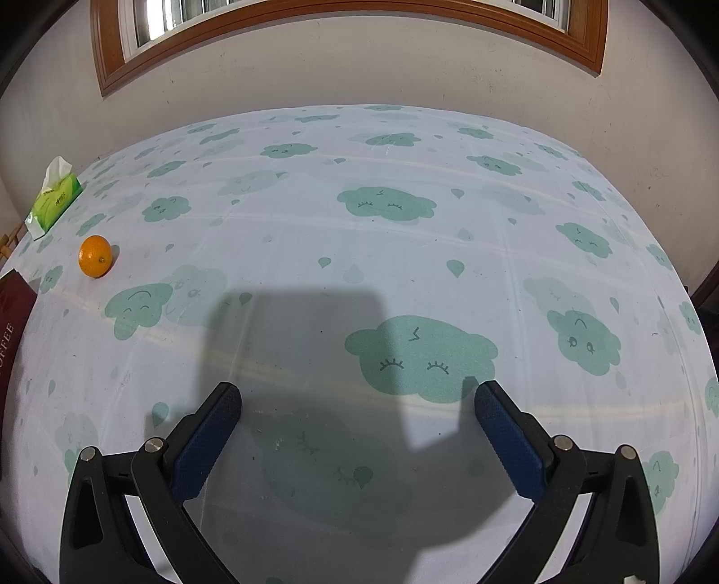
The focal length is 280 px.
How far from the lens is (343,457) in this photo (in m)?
0.10

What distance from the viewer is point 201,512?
7.7 cm

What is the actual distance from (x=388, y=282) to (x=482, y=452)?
97mm

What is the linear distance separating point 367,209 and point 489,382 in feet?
0.46

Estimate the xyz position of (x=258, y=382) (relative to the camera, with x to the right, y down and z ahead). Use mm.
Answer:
(-44, 34, 115)

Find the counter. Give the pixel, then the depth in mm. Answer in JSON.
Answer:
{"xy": [405, 234], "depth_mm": 172}

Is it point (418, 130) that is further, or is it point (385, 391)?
point (418, 130)

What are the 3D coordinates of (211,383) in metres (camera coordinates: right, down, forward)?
(-0.069, 0.037, 0.114)

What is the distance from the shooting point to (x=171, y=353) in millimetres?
122

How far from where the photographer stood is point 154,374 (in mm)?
114

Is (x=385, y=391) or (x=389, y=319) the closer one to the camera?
(x=385, y=391)

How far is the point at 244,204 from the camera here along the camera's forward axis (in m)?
0.20

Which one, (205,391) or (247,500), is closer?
(247,500)

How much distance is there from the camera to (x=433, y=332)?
0.13 metres

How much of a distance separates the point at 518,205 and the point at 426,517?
0.24m

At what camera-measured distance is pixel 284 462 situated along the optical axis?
0.10 m

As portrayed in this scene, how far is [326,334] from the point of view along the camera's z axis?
0.13 m
